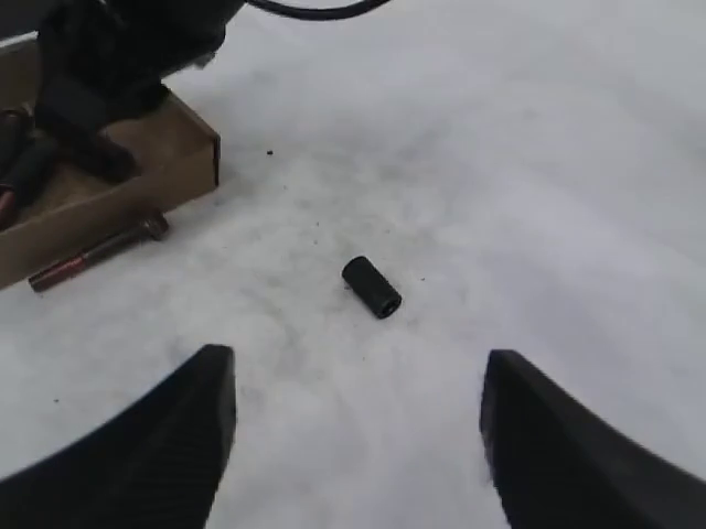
Question: Ignore everything else; how wide is the sleeve? A rough figure will do.
Answer: 2 centimetres.

Question: Give the depth of the sleeve relative to the camera.
A. 30 centimetres
B. 7 centimetres
C. 15 centimetres
D. 4 centimetres
Answer: A.

Question: real length of the sleeve?
A. 12 centimetres
B. 4 centimetres
C. 2 centimetres
D. 7 centimetres
Answer: B.

